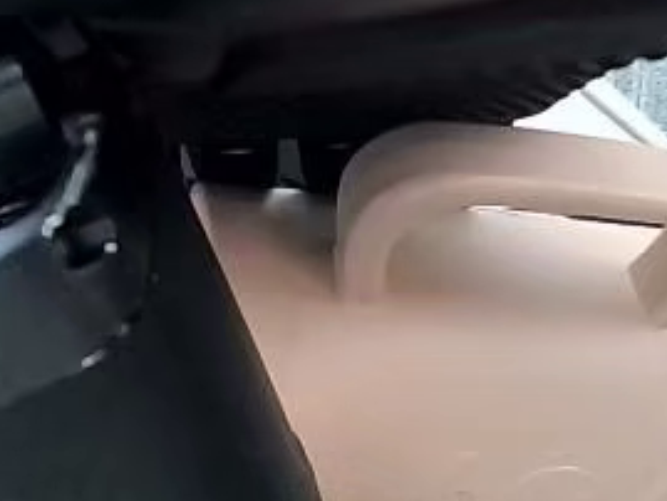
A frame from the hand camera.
- Please report the distance between the lens and pixel (x=583, y=393). Reply in plain English.
- The depth is 12.3 cm.
- Tell me how far into the scene pixel (x=189, y=395) sits, measured from the camera. Reply in plain English.
- Approximately 6.3 cm.
- From the camera, how far is pixel (x=564, y=460)? Reply in plain English.
- Its depth is about 12.2 cm.
- Camera-to-pixel (x=184, y=341) range? Reply in plain English.
- I'd say 6.2 cm.
- what is distance of pixel (x=3, y=385) to the camera
Reply in plain English.
- Close to 5.5 cm.
